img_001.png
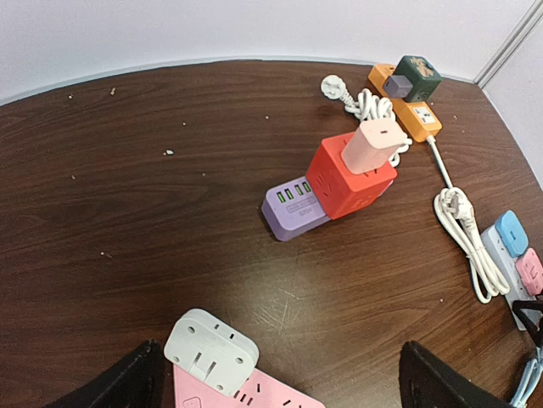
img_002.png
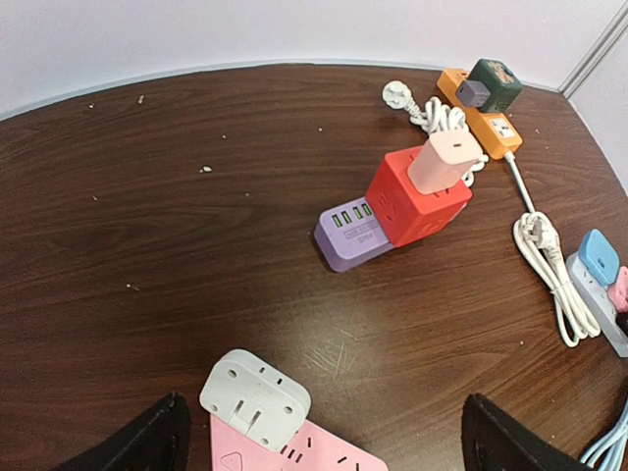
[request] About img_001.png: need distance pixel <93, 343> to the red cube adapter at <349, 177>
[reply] From pixel <93, 343> to the red cube adapter at <349, 177> it is 0.29 m.
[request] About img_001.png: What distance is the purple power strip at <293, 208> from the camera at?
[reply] The purple power strip at <293, 208> is at a depth of 0.29 m.
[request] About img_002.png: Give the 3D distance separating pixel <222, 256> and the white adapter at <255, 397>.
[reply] The straight-line distance between pixel <222, 256> and the white adapter at <255, 397> is 0.14 m.
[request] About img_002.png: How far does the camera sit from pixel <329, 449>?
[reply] Measured from the camera, pixel <329, 449> is 0.21 m away.
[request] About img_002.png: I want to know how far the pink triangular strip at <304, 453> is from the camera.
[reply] From the look of it, the pink triangular strip at <304, 453> is 0.20 m from the camera.
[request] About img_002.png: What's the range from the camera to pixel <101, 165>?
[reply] From where the picture was taken, pixel <101, 165> is about 0.31 m away.
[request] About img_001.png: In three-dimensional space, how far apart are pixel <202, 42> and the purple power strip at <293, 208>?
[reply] Pixel <202, 42> and the purple power strip at <293, 208> sit about 0.32 m from each other.
